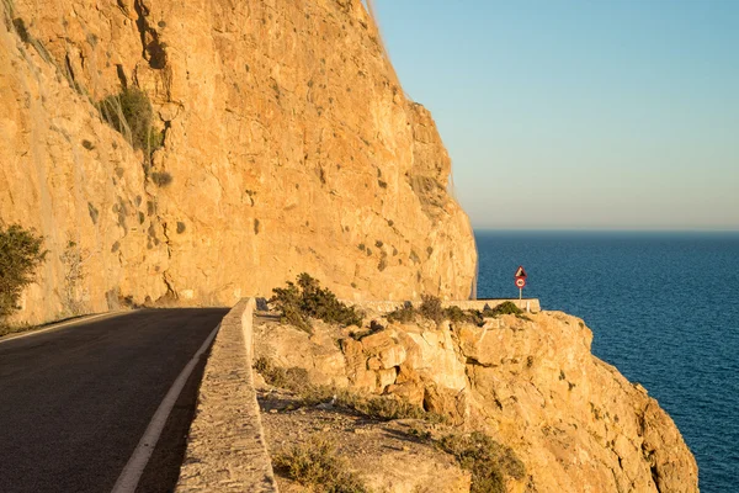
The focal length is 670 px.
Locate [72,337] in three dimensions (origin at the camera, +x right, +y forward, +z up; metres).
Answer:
(-6.66, 15.10, -2.03)

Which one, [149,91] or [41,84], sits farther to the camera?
[149,91]

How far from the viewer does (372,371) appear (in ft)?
63.3

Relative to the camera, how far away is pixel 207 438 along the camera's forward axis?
5723mm

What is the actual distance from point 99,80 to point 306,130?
14.0m

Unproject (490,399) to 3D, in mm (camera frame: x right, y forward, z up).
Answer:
(4767, 26500, -6025)

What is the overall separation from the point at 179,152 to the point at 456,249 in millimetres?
26722

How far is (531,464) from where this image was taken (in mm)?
22766

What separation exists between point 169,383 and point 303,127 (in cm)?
3738

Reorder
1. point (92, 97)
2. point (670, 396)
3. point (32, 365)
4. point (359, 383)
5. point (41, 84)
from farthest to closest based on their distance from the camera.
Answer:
point (670, 396)
point (92, 97)
point (41, 84)
point (359, 383)
point (32, 365)

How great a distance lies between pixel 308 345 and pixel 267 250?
80.4 ft

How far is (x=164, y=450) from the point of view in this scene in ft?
21.8

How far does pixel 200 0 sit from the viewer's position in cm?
3969

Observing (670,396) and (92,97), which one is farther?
(670,396)

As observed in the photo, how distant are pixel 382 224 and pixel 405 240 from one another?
8.26 ft

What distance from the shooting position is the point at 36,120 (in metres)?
27.2

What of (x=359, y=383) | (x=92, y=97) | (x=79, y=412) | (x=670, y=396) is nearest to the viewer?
(x=79, y=412)

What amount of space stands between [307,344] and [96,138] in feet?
65.0

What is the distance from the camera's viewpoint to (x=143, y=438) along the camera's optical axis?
6.98m

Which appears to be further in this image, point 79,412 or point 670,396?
point 670,396

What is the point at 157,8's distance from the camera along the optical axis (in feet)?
123

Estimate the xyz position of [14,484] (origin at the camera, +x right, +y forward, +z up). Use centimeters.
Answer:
(-298, 565, -200)

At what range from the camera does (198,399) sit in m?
7.00
